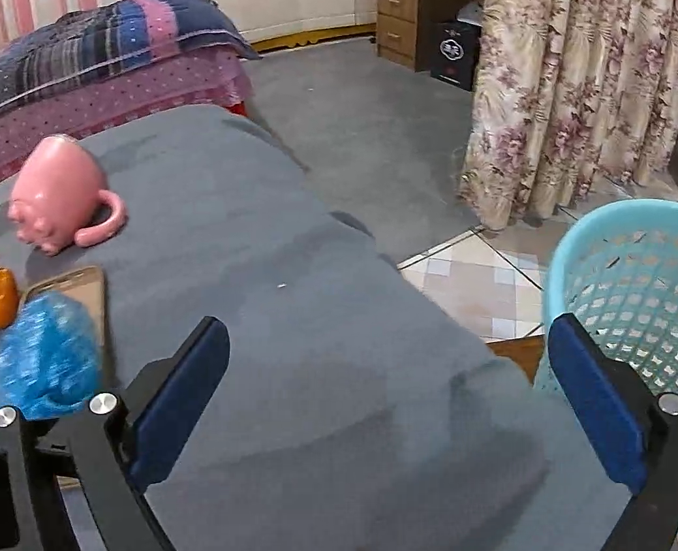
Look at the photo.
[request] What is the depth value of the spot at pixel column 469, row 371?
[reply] 0.191m
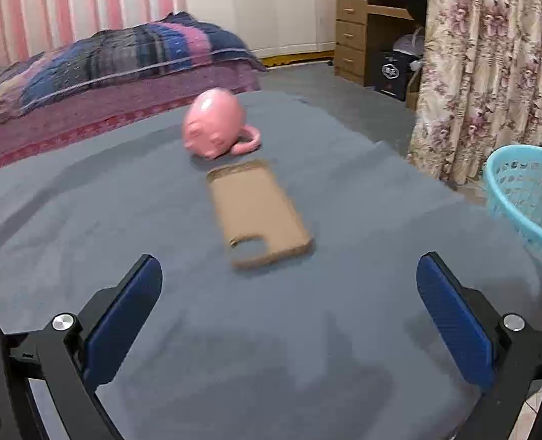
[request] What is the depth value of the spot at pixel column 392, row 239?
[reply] 0.272m
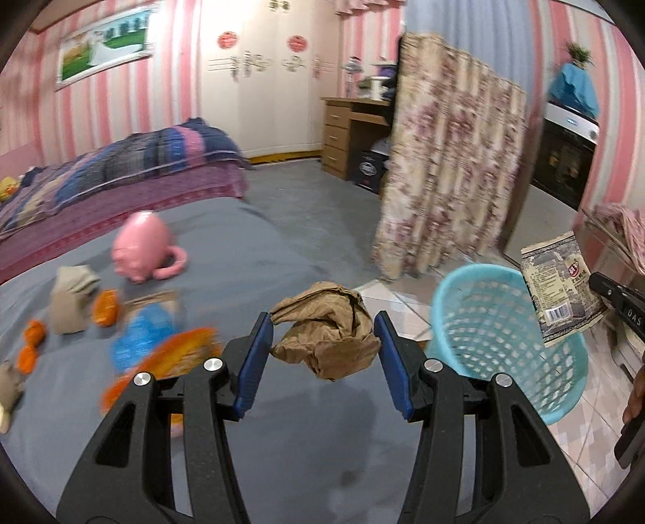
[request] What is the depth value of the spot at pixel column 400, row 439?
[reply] 0.144m
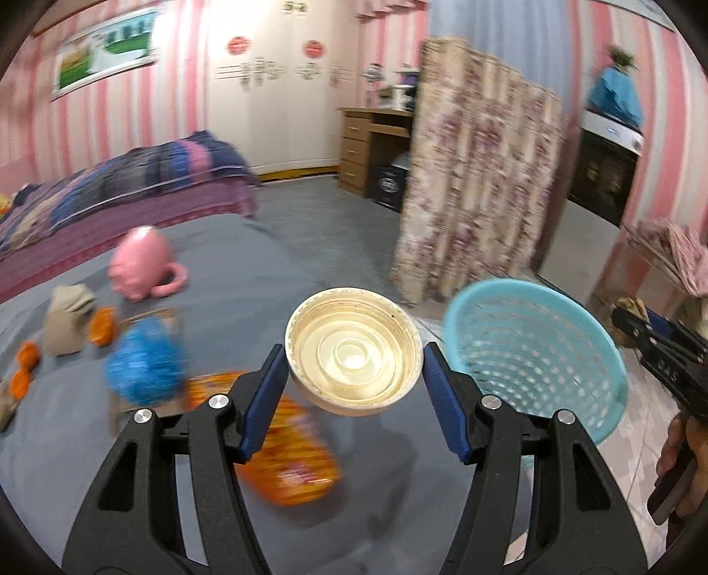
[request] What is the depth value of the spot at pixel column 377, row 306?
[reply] 0.127m
